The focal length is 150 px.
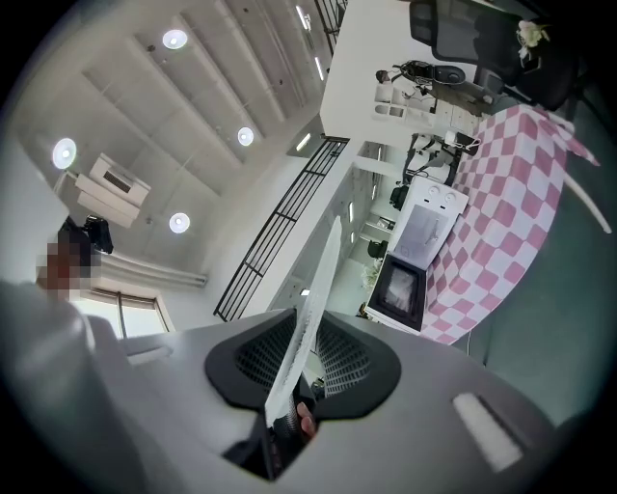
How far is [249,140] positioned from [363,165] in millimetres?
3199

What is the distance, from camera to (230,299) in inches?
130.39

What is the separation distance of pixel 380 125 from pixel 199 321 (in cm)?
666.5

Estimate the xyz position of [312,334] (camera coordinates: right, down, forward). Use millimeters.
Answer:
(3, 63, 90)

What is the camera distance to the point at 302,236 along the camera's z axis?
3.214 meters

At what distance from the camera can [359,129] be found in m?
3.121

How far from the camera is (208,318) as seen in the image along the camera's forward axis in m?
3.269

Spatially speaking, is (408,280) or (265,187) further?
(265,187)

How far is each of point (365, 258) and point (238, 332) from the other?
645.1 centimetres

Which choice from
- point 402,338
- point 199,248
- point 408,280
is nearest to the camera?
point 402,338

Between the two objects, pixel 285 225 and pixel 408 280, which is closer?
pixel 408 280

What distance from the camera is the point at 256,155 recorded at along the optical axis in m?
4.641

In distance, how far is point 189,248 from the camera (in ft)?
13.328

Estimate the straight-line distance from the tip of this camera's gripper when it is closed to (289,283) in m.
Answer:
3.791

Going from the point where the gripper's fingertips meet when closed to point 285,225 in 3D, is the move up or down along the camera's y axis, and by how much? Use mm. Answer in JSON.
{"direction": "up", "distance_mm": 476}

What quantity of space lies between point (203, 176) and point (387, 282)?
522.2 centimetres

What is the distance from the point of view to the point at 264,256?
11.468 feet

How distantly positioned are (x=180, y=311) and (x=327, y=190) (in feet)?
16.021

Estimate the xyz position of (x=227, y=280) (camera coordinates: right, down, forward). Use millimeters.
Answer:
(-2187, 1027, 3549)

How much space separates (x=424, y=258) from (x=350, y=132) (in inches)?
166.03

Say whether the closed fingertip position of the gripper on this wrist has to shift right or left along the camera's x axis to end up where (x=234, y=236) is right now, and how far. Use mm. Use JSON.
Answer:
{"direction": "left", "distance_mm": 2079}

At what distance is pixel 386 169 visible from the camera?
3.062 metres

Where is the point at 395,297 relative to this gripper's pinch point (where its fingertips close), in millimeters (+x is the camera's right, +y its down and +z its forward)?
(375, 181, 429)

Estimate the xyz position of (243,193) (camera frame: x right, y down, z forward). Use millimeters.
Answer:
(-2065, -1553, 4277)

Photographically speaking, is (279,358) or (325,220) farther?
(325,220)

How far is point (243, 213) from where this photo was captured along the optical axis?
13.224ft

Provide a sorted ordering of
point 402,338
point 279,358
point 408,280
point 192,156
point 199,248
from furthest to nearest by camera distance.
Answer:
1. point 199,248
2. point 192,156
3. point 408,280
4. point 279,358
5. point 402,338
